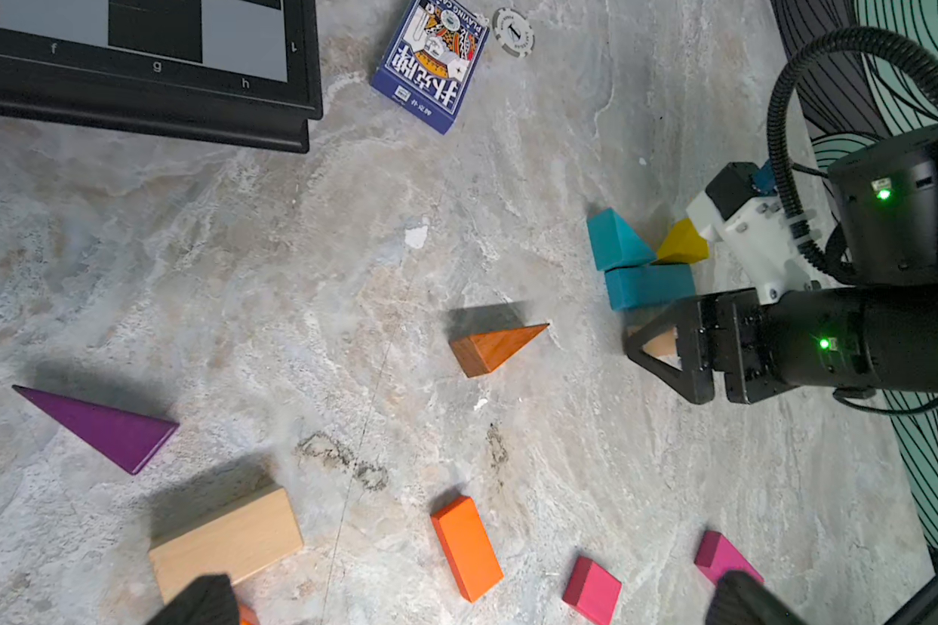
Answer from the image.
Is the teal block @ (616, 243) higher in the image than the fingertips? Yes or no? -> Yes
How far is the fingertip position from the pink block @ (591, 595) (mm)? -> 277
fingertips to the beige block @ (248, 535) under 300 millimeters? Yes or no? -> Yes
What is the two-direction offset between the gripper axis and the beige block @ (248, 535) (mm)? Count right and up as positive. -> [-100, -103]
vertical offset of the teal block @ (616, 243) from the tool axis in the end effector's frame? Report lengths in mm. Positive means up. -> -47
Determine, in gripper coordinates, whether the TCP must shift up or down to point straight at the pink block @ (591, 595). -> down
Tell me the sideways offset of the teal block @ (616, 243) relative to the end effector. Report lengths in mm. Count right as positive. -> +113
